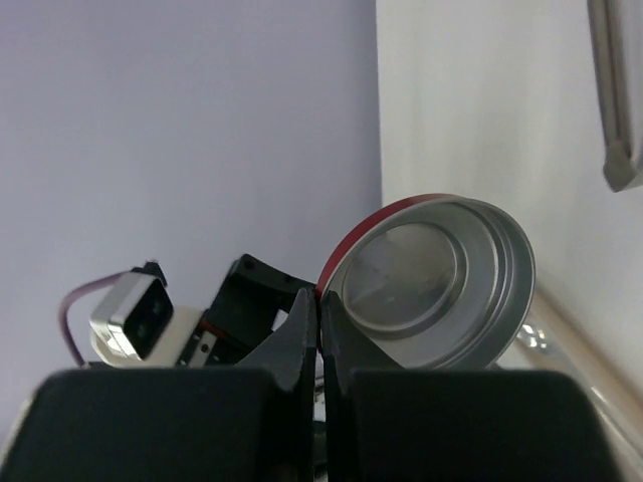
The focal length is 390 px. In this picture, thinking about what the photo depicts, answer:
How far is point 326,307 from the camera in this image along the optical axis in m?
0.121

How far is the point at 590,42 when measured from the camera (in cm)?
25.9

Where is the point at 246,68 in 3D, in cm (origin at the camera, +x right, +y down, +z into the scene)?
(-11.6, -26.0, 57.7)

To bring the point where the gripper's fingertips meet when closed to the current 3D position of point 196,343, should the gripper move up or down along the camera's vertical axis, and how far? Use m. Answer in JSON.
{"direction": "down", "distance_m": 0.046}

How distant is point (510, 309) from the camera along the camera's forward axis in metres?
0.168

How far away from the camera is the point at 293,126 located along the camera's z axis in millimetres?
630

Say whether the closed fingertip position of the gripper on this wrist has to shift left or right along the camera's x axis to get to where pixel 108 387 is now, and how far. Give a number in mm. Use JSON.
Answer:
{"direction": "left", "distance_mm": 16}

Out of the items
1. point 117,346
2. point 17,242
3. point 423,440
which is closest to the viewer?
point 423,440

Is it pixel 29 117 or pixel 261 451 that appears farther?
pixel 29 117

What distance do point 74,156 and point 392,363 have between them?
624 mm

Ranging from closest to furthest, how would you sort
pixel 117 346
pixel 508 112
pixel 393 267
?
1. pixel 393 267
2. pixel 117 346
3. pixel 508 112

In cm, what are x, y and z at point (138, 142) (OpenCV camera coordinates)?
(-27.6, -15.2, 57.7)

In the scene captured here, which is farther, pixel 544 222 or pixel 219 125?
pixel 219 125

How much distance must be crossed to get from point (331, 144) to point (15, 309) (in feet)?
1.894

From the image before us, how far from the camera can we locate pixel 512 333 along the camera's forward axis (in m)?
0.167

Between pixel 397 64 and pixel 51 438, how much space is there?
576 millimetres

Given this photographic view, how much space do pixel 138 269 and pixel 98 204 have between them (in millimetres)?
420

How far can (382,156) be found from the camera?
25.54 inches

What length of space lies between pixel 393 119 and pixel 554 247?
0.329m

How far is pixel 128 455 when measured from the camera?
2.9 cm

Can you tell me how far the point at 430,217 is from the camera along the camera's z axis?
0.153 metres

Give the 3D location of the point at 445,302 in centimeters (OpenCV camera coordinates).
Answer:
(5.4, 2.6, 17.6)

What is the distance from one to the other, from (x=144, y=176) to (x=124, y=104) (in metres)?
0.104

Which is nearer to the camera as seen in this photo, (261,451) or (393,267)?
(261,451)

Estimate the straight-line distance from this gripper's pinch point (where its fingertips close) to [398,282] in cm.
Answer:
3.7

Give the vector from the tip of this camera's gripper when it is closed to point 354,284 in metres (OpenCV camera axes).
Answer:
(0.013, -0.003, 0.010)

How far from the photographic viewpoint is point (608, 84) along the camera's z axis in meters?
0.231
